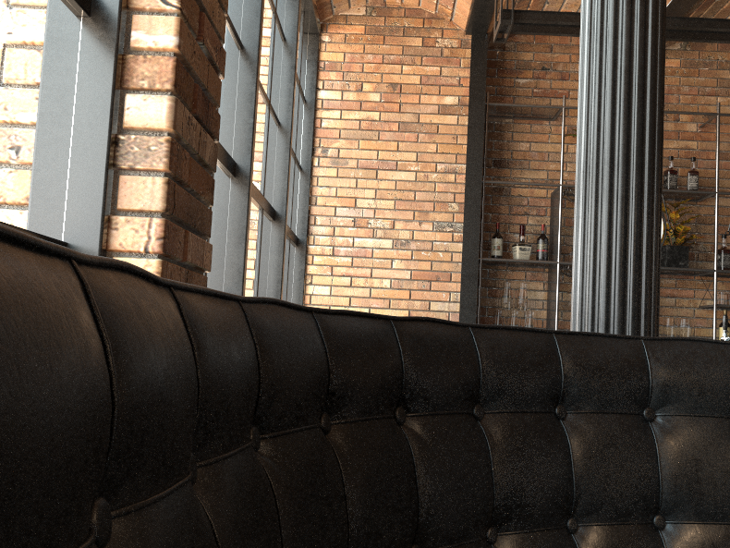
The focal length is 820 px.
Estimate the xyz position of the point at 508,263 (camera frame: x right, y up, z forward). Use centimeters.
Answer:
(110, 8, 629)

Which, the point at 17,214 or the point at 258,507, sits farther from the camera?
the point at 17,214

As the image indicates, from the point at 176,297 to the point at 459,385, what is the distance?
2.15 ft

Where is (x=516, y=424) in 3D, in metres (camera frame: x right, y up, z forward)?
(0.23, -0.23, 1.23)

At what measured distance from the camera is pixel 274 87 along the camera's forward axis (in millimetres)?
4563

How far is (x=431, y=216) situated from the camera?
5.95 meters

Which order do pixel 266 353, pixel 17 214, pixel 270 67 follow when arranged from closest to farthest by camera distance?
pixel 266 353 → pixel 17 214 → pixel 270 67

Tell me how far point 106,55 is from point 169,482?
149 centimetres

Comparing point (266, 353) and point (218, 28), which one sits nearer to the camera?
point (266, 353)

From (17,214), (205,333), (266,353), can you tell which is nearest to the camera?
(205,333)

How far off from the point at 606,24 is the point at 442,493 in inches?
51.9

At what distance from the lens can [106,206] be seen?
175 cm

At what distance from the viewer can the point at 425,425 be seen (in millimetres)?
1100

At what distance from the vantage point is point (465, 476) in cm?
113

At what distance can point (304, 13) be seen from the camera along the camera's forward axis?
18.5 ft

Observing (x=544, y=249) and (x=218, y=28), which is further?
(x=544, y=249)

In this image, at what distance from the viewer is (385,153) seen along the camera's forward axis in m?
5.99

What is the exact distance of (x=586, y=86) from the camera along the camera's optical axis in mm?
1964

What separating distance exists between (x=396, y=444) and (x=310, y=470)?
0.23 m

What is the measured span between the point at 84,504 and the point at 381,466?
26.2 inches

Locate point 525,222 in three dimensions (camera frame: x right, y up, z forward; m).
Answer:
(1.24, 0.40, 6.32)

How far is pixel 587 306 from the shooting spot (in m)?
1.90

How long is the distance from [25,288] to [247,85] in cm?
331
